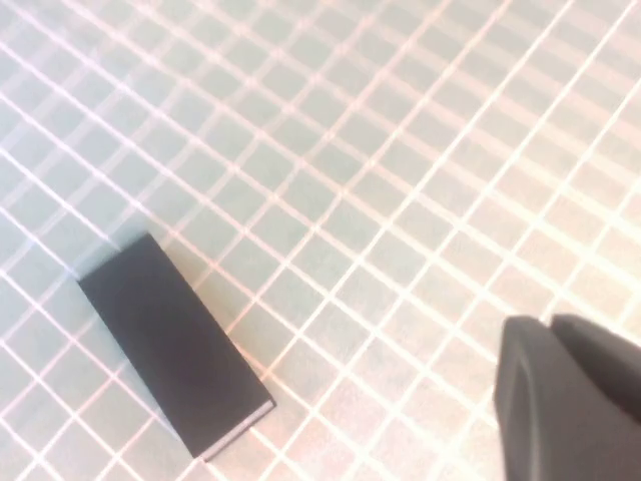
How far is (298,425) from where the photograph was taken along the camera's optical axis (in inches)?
18.78

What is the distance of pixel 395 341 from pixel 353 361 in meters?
0.038

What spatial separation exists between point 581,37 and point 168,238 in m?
0.438

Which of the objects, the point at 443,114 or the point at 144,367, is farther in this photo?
the point at 443,114

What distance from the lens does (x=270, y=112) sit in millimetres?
587

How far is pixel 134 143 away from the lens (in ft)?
1.913

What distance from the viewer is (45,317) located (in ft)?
1.718

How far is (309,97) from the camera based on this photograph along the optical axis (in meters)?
0.590

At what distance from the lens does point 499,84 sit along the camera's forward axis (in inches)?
22.85

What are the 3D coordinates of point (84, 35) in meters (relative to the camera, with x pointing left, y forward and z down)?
(0.242, 0.635, -0.226)

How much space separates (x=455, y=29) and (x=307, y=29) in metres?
0.147

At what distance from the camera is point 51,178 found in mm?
575

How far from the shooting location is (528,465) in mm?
103

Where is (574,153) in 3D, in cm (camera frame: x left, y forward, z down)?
(-22.9, 54.8, -8.9)

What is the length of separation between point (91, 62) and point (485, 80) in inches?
15.43

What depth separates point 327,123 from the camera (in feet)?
1.896

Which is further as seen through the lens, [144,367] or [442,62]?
[442,62]

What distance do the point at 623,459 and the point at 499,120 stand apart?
1.754ft

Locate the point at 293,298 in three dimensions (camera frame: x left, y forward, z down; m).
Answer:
(0.021, 0.516, 0.038)

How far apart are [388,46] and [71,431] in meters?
0.452
